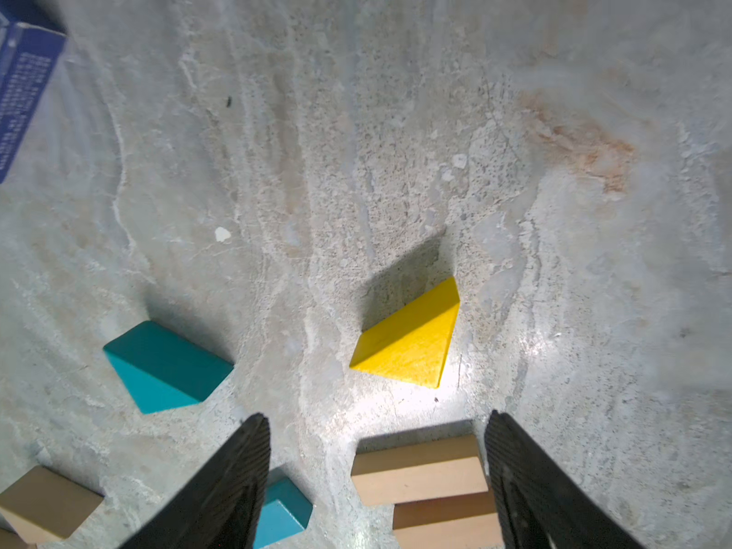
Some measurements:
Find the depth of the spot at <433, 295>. Estimated at 14.4cm.
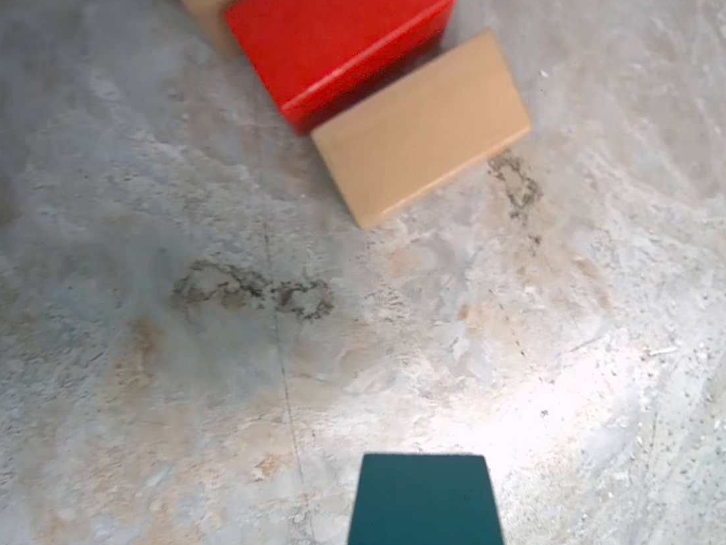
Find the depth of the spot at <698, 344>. Estimated at 15.8cm.
